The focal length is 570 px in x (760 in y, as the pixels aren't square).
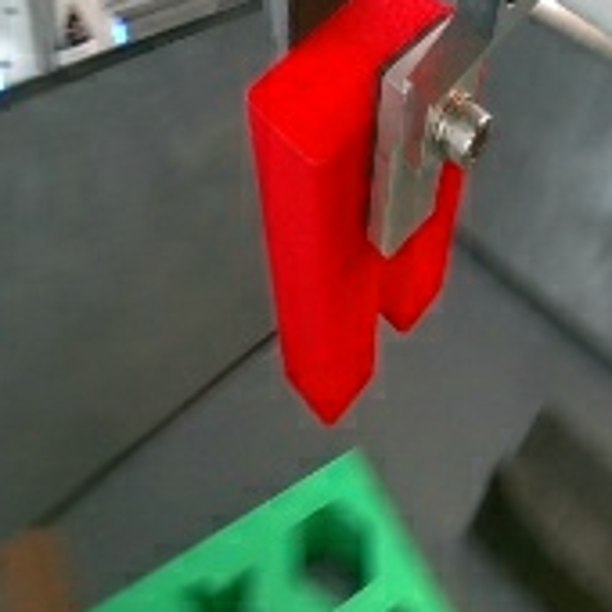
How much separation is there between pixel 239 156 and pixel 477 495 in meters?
0.292

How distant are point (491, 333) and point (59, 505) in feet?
1.297

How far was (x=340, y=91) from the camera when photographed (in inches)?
4.77

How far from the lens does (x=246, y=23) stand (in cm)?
50.7

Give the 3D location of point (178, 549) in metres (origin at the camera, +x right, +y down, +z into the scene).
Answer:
(-0.090, 0.128, 0.401)

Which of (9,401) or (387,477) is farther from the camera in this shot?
(387,477)

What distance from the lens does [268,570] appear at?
0.346 meters

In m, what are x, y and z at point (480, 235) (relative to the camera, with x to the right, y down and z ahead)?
(0.189, -0.057, 0.606)

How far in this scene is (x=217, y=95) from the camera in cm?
48.7

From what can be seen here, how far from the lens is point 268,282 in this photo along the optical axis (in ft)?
1.676

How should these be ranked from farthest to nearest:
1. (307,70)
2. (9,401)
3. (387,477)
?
(387,477), (9,401), (307,70)

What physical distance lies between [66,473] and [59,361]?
6.0 centimetres

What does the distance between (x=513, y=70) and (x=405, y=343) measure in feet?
0.900

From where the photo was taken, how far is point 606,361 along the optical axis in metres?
0.543

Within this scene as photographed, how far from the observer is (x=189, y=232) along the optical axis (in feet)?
1.534

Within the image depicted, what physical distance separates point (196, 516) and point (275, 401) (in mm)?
100

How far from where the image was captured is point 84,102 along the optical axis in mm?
423

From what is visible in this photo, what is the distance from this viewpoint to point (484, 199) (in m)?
0.610

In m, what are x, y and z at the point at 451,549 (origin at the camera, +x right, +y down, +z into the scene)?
(0.109, 0.136, 0.420)

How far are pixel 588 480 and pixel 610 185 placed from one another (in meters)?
0.242

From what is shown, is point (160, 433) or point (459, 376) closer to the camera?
point (160, 433)

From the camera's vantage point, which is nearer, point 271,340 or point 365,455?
point 365,455

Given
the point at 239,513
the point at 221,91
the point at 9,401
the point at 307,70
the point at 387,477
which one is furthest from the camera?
the point at 221,91
